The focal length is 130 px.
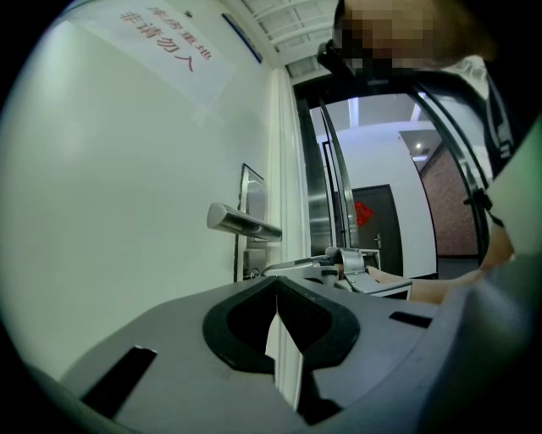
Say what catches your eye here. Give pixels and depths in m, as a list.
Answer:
- lever (240, 223): 0.108 m

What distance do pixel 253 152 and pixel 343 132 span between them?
4128 millimetres

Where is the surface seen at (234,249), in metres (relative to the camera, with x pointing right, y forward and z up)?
(-0.059, 0.190, -0.052)

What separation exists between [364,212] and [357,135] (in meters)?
2.210

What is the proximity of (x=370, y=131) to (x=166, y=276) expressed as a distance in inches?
181.95

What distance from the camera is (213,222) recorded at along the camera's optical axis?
0.095 metres

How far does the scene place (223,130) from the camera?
0.186 meters

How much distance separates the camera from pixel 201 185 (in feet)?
0.496

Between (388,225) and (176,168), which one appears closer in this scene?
(176,168)

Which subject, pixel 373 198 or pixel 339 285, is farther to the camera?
pixel 373 198

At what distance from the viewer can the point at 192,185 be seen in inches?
5.50

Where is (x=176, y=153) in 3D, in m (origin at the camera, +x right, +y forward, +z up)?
(-0.112, 0.120, 0.073)

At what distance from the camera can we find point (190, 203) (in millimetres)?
136

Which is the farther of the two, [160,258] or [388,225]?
[388,225]

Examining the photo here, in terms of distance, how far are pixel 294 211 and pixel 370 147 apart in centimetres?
398.3

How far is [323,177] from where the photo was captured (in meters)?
0.691

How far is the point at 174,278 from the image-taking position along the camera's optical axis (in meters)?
0.108

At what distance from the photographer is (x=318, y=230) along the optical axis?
0.624 metres
